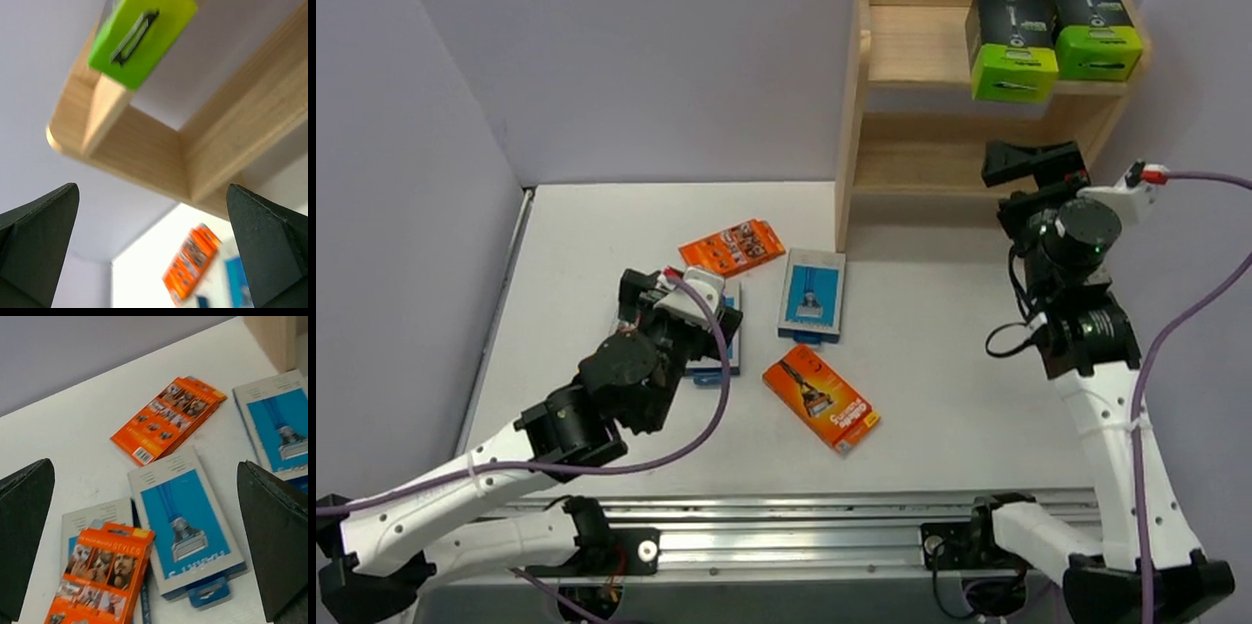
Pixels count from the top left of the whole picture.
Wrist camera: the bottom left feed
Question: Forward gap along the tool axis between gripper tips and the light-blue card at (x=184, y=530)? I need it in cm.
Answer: Approx. 10 cm

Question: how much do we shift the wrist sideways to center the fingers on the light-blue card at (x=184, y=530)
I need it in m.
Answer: 0.04 m to the right

